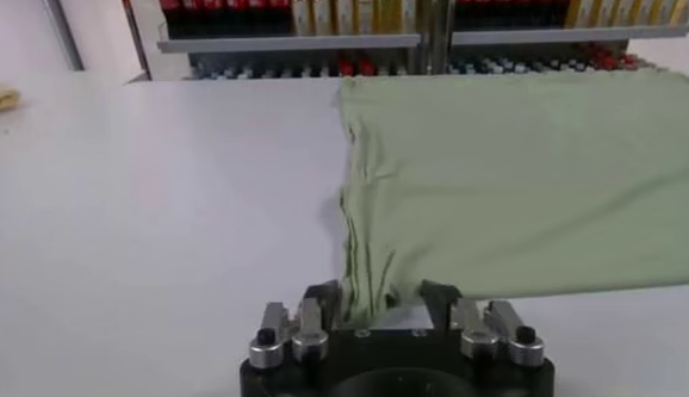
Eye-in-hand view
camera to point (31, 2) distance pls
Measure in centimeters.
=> 171.7 cm
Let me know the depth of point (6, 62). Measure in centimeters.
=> 182.0 cm
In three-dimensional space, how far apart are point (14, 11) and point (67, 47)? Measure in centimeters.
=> 20.3 cm
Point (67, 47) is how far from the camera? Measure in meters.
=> 1.837 m
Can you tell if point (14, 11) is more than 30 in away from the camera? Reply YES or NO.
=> YES
